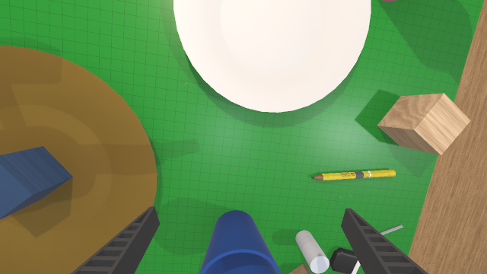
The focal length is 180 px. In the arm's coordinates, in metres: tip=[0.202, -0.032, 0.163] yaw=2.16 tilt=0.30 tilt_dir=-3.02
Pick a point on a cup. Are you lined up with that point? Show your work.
Cup: at (234, 240)
Going straight down, the gripper lands at: (236, 159)
Gap right in the picture ~ -0.006 m
Gap up in the picture ~ -0.056 m
Picture right, in the arm's axes = (cos(yaw), sin(yaw)) = (cos(2.16), sin(2.16)) = (-0.556, 0.831)
Picture up, in the arm's axes = (-sin(yaw), cos(yaw)) = (-0.831, -0.556)
Move = gap right * picture right + gap up * picture up = -0.006 * (-0.556, 0.831) + (-0.056) * (-0.831, -0.556) = (0.050, 0.026) m
New position = tip + move = (0.202, -0.032) + (0.050, 0.026) = (0.252, -0.006) m
Distance to move = sqrt(0.050**2 + 0.026**2) = 0.056 m
Lined up (within 0.02 m)? 0.056 >= 0.02, so no
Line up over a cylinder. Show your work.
Cylinder: at (312, 252)
Going straight down, the gripper lands at: (236, 159)
Gap right in the picture ~ 0.082 m
Gap up in the picture ~ -0.102 m
Picture right, in the arm's axes = (cos(yaw), sin(yaw)) = (cos(2.16), sin(2.16)) = (-0.556, 0.831)
Picture up, in the arm's axes = (-sin(yaw), cos(yaw)) = (-0.831, -0.556)
Move = gap right * picture right + gap up * picture up = 0.082 * (-0.556, 0.831) + (-0.102) * (-0.831, -0.556) = (0.039, 0.125) m
New position = tip + move = (0.202, -0.032) + (0.039, 0.125) = (0.241, 0.093) m
Distance to move = sqrt(0.039**2 + 0.125**2) = 0.131 m
Already lined up (within 0.02 m)? 0.131 >= 0.02, so no
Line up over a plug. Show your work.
Plug: at (344, 261)
Going straight down, the gripper lands at: (236, 159)
Gap right in the picture ~ 0.139 m
Gap up in the picture ~ -0.142 m
Picture right, in the arm's axes = (cos(yaw), sin(yaw)) = (cos(2.16), sin(2.16)) = (-0.556, 0.831)
Picture up, in the arm's axes = (-sin(yaw), cos(yaw)) = (-0.831, -0.556)
Move = gap right * picture right + gap up * picture up = 0.139 * (-0.556, 0.831) + (-0.142) * (-0.831, -0.556) = (0.041, 0.194) m
New position = tip + move = (0.202, -0.032) + (0.041, 0.194) = (0.243, 0.162) m
Distance to move = sqrt(0.041**2 + 0.194**2) = 0.198 m
Already lined up (within 0.02 m)? 0.198 >= 0.02, so no
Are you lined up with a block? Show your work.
Block: at (28, 178)
Going straight down, the gripper lands at: (236, 159)
Gap right in the picture ~ -0.186 m
Gap up in the picture ~ 0.001 m
Picture right, in the arm's axes = (cos(yaw), sin(yaw)) = (cos(2.16), sin(2.16)) = (-0.556, 0.831)
Picture up, in the arm's axes = (-sin(yaw), cos(yaw)) = (-0.831, -0.556)
Move = gap right * picture right + gap up * picture up = -0.186 * (-0.556, 0.831) + 0.001 * (-0.831, -0.556) = (0.103, -0.155) m
New position = tip + move = (0.202, -0.032) + (0.103, -0.155) = (0.305, -0.187) m
Distance to move = sqrt(0.103**2 + (-0.155)**2) = 0.186 m
Lined up (within 0.02 m)? 0.186 >= 0.02, so no
